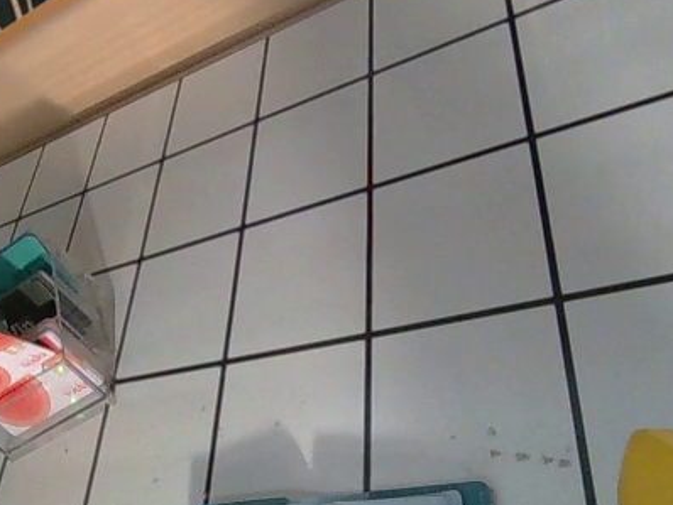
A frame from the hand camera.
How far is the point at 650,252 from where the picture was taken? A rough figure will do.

Somewhere near 31 cm.

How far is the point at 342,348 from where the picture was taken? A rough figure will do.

Somewhere near 37 cm.

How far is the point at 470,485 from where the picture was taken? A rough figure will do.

Somewhere near 30 cm.

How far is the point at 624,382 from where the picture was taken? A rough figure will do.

Somewhere near 29 cm.

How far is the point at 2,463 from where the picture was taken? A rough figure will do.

Somewhere near 47 cm.

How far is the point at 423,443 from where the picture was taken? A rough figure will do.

Somewhere near 32 cm.

